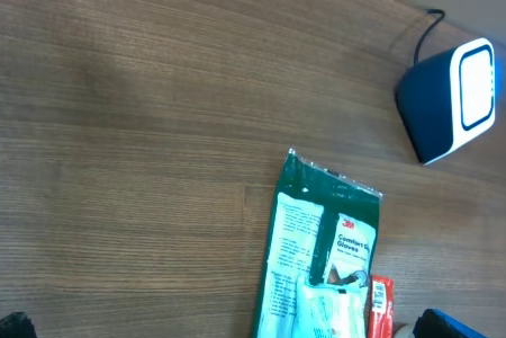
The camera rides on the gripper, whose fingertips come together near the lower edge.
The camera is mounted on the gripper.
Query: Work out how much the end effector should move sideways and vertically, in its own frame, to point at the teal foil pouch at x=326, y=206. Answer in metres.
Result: Go 0.102m to the right and 0.094m down.
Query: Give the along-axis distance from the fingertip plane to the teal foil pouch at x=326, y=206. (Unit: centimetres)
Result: Still 26.3cm.
